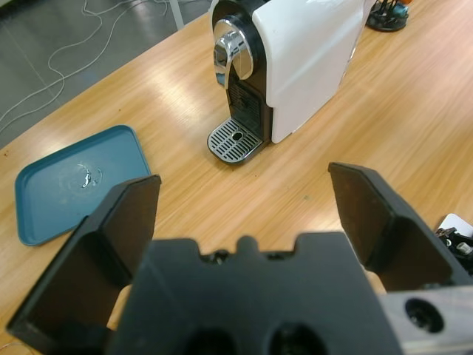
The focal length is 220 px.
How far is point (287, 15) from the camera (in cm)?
22.0
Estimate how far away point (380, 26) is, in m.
0.495
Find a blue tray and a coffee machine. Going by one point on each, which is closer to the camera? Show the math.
Blue tray: pixel (63, 186), depth ~ 40.2 cm
Coffee machine: pixel (283, 52), depth ~ 24.0 cm
Compare the depths: 24.0 < 40.2
Closer to the camera: coffee machine
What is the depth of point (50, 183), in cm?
40.7
